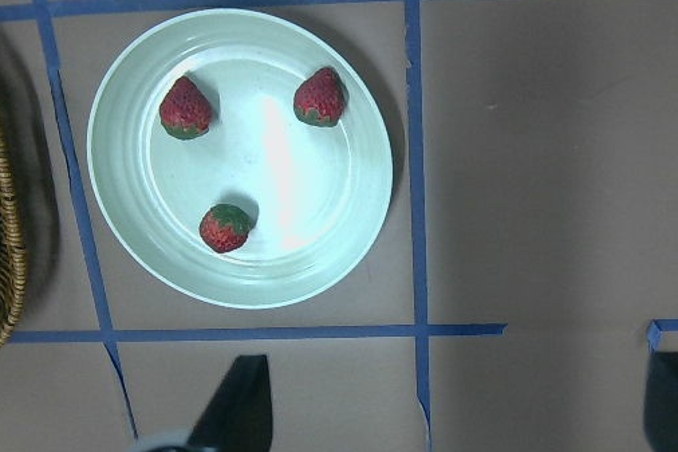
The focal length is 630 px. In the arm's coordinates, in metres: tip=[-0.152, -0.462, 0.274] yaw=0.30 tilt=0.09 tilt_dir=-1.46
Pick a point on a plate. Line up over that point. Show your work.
Plate: at (295, 179)
Going straight down, the gripper lands at: (443, 156)
Error right in the image ≈ -0.099 m
Error up in the image ≈ -0.013 m
Image right, in the arm's axes = (cos(yaw), sin(yaw)) = (cos(0.30), sin(0.30)) = (0.955, 0.296)
Image up, in the arm's axes = (-sin(yaw), cos(yaw)) = (-0.296, 0.955)
Move = error right × image right + error up × image up = -0.099 × (0.955, 0.296) + (-0.013) × (-0.296, 0.955) = (-0.091, -0.042) m
Goal = tip + move = (-0.152, -0.462) + (-0.091, -0.042) = (-0.243, -0.504) m
Length of the move = √((-0.091)² + (-0.042)²) = 0.100 m
Lined up before the move (within 0.02 m)? 0.100 ≥ 0.02, so no
